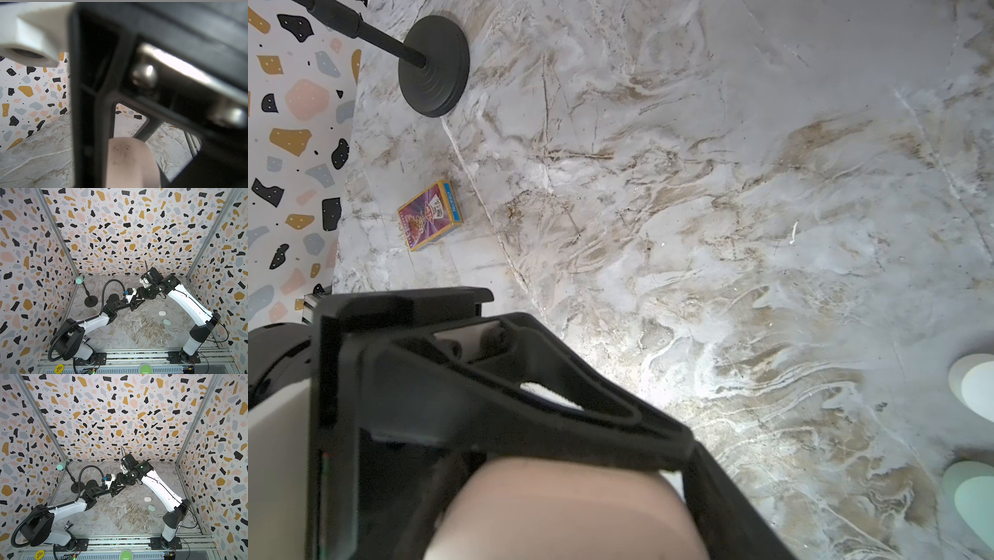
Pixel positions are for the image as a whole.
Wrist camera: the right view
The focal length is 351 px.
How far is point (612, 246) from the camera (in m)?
0.373
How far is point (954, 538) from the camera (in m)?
0.266
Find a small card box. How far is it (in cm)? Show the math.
Location: (430, 215)
Endpoints: (417, 195), (441, 236)
Size in pixels = √((441 - 417)² + (236 - 195)²) = 48 px
Real size ≈ 6.4 cm
Depth = focal length × real size / size in pixels = 351 × 6.4 / 48 = 46.8 cm
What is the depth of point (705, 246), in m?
0.332
